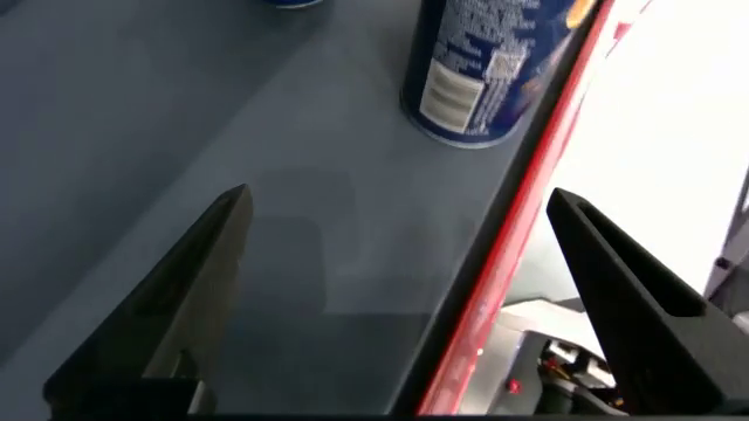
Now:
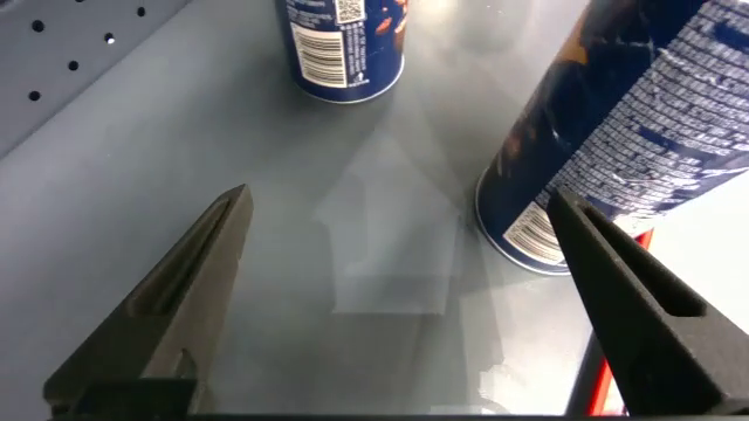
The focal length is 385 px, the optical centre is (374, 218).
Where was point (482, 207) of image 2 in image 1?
[406, 92]
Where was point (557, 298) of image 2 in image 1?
[467, 166]
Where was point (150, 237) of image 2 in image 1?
[108, 110]
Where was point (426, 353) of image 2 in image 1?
[347, 202]
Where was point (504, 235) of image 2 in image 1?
[420, 109]
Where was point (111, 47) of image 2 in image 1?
out of view
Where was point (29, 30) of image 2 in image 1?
out of view
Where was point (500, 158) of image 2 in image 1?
[416, 37]
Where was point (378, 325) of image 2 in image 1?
[307, 181]
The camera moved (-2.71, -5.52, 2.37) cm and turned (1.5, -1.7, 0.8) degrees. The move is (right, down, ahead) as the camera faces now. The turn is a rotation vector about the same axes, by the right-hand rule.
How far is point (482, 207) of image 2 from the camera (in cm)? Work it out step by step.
Same point in image 1: (406, 92)
Lens distortion: small
With the camera's turn undone = (406, 92) rotated by (-1.5, 1.7, -0.8) degrees = (416, 102)
Shift in y = 102 − 207 = -105 px
Pixels from centre = 102 − 218 = -116 px
Depth = (focal length × move down − pixels from centre × move ahead) ÷ shift = (385 × (-5.52) − (-116) × 2.37) ÷ (-105) = (-2125.2 − (-274.92)) ÷ (-105) = -1850.28 ÷ (-105) = 17.6 cm
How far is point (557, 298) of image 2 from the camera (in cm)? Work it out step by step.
Same point in image 1: (467, 166)
Lens distortion: small
With the camera's turn undone = (467, 166) rotated by (-1.5, 1.7, -0.8) degrees = (478, 174)
Shift in y = 174 − 298 = -124 px
Pixels from centre = 174 − 218 = -44 px
Depth = (focal length × move down − pixels from centre × move ahead) ÷ shift = (385 × (-5.52) − (-44) × 2.37) ÷ (-124) = (-2125.2 − (-104.28)) ÷ (-124) = -2020.92 ÷ (-124) = 16.3 cm
